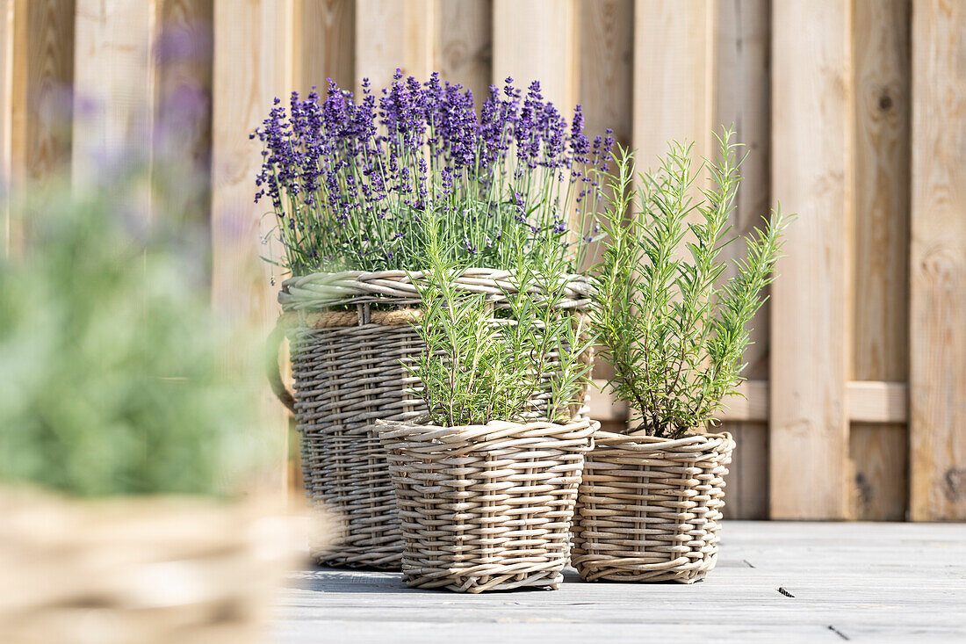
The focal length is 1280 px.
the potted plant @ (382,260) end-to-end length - 2 ft
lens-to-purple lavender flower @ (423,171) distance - 5 ft
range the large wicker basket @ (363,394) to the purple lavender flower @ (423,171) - 1 ft
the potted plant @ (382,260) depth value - 5 ft
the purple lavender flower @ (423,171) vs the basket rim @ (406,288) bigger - the purple lavender flower
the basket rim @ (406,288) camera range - 5 ft
